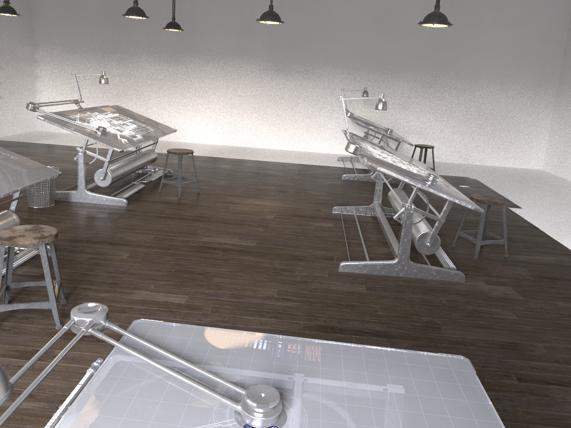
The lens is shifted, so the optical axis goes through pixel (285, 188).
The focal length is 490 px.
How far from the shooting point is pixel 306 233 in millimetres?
4776

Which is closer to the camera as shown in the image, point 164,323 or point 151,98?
point 164,323

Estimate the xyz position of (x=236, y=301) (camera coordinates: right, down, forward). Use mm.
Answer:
(-325, 749, 3254)

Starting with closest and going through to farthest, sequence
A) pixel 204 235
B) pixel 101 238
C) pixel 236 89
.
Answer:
pixel 101 238 → pixel 204 235 → pixel 236 89

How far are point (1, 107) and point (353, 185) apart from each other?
22.0 ft

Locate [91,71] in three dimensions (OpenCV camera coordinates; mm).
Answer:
(-3932, -2378, 10020)

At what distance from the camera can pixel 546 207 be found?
21.8 ft

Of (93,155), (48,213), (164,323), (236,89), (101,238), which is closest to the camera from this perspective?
(164,323)

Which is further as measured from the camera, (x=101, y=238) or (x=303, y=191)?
(x=303, y=191)

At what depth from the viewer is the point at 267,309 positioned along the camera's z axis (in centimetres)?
318

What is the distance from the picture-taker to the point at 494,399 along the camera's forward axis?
242 centimetres

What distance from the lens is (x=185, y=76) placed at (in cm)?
993

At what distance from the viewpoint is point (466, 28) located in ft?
30.9

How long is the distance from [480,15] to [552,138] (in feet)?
9.02

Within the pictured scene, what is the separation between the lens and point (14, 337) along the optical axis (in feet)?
8.71

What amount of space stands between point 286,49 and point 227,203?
5014mm

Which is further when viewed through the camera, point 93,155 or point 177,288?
point 93,155

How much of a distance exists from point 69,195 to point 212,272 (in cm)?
244

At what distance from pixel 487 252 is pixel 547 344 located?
65.9 inches

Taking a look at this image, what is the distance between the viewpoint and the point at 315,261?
407 centimetres

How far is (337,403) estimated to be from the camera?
1.09 m

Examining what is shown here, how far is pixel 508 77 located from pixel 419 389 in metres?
9.66

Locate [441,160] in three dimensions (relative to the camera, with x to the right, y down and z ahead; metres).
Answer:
(3.15, -0.55, 9.98)
